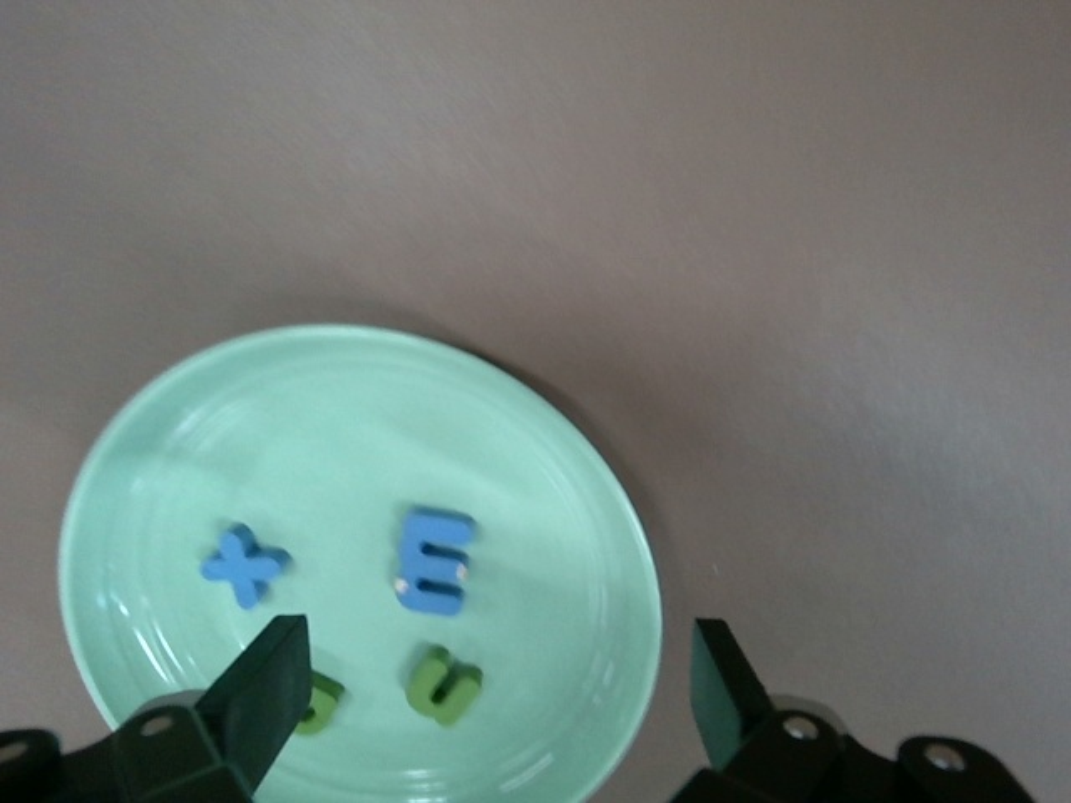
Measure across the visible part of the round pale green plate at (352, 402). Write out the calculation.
Actual size ~ 19.3 cm
Edge pixels: (59, 563), (653, 563)
Size in pixels = 653 - 59 = 594 px
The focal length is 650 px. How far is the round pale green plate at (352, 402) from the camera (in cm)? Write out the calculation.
Depth = focal length * actual size / size in pixels = 650 * 19.3 / 594 = 21.1 cm
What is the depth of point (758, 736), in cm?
10.3
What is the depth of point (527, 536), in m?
0.228
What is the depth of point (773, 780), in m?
0.090
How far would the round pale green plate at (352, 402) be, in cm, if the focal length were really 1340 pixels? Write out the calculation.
Depth = focal length * actual size / size in pixels = 1340 * 19.3 / 594 = 43.5 cm
